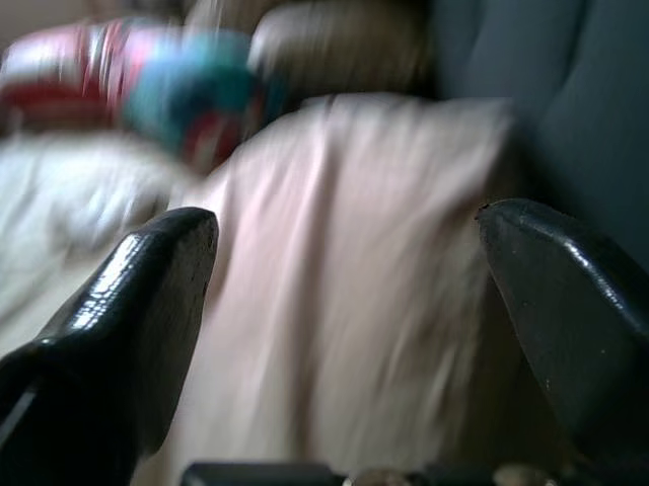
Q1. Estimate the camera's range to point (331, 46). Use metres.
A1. 0.810 metres

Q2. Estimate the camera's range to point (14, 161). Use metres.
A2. 0.852 metres

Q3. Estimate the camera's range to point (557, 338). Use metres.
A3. 0.076 metres

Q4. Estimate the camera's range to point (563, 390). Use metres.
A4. 0.075 metres

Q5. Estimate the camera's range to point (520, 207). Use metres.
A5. 0.093 metres

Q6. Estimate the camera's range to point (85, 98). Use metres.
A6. 0.843 metres

